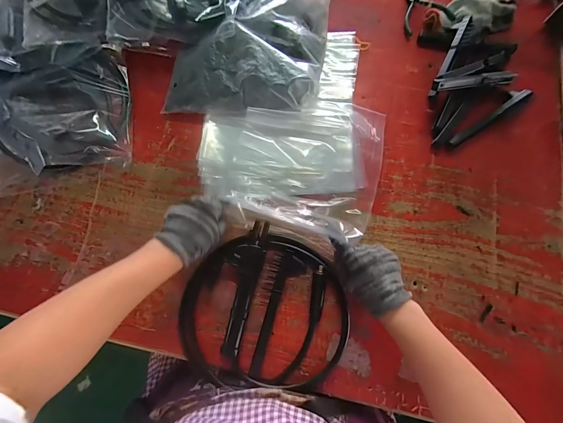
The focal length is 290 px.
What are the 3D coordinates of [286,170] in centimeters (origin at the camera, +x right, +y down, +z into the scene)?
(0.9, -7.2, 50.5)

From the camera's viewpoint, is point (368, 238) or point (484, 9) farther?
point (484, 9)

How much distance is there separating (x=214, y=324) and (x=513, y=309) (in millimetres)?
453

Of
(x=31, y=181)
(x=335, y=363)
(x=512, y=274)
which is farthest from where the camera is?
(x=31, y=181)

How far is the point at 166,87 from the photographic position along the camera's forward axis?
0.550 meters

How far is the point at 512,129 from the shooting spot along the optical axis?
0.513m

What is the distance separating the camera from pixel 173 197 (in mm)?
499

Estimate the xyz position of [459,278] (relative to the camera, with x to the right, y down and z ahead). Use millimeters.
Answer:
(279, 105, 452)

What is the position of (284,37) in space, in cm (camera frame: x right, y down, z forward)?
(0.5, -31.6, 52.5)

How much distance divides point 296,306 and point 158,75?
49.3 centimetres

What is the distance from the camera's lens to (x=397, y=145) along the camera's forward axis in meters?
0.520

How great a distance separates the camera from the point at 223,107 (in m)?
0.510

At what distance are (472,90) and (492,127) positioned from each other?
0.078 m

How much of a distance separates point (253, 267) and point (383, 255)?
0.187 meters

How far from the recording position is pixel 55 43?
0.519 metres

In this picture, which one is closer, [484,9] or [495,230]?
[495,230]

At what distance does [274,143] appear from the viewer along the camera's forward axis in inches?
20.27

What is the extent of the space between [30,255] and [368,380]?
22.13 inches

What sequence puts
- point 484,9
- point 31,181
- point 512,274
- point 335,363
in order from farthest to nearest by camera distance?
point 484,9 → point 31,181 → point 512,274 → point 335,363

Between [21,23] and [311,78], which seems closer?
[311,78]

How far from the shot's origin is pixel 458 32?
548 mm

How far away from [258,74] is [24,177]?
446mm

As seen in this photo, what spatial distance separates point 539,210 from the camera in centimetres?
48.3
